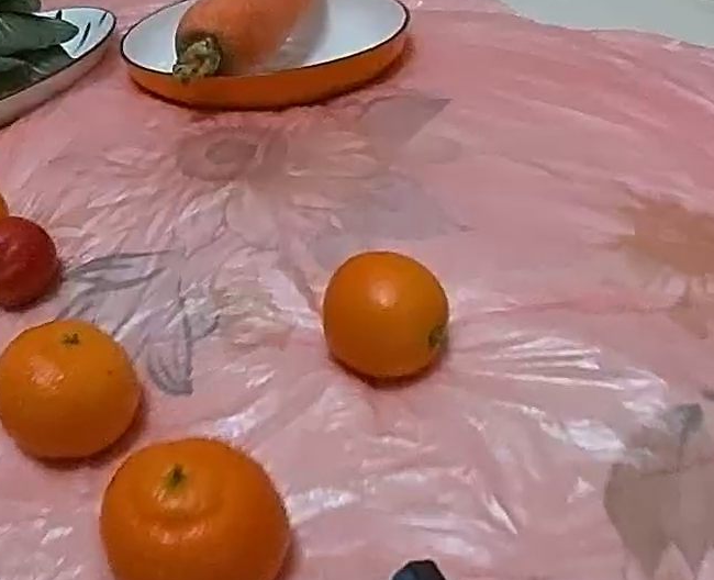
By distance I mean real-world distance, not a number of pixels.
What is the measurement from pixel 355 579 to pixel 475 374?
0.075 meters

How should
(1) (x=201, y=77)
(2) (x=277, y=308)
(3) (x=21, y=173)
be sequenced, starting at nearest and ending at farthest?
1. (2) (x=277, y=308)
2. (3) (x=21, y=173)
3. (1) (x=201, y=77)

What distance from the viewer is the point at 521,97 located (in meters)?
0.326

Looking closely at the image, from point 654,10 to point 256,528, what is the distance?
47.5 cm

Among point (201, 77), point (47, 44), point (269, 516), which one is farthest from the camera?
point (47, 44)

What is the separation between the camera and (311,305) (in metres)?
0.222

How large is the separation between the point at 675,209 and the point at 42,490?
0.257 metres

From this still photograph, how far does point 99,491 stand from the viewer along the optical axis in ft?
0.563

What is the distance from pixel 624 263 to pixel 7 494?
8.73 inches

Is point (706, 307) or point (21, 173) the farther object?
point (21, 173)

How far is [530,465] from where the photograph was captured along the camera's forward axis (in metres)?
0.176

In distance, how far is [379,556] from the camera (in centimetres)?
15.6

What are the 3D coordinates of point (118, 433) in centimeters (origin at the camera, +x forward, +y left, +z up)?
(18.2, 6.8, -4.1)

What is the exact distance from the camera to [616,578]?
149 mm

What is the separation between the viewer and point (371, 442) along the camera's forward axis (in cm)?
18.3

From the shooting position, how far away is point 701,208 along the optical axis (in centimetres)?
26.1

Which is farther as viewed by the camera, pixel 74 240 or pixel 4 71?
pixel 4 71

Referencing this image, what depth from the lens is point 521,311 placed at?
0.716ft

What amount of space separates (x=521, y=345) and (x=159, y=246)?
13.5 centimetres

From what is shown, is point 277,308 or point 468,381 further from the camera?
point 277,308

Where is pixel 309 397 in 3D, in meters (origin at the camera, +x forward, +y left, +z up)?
(0.196, 0.014, -0.031)

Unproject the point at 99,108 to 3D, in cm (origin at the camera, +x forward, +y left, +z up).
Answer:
(33.9, 13.4, 10.2)
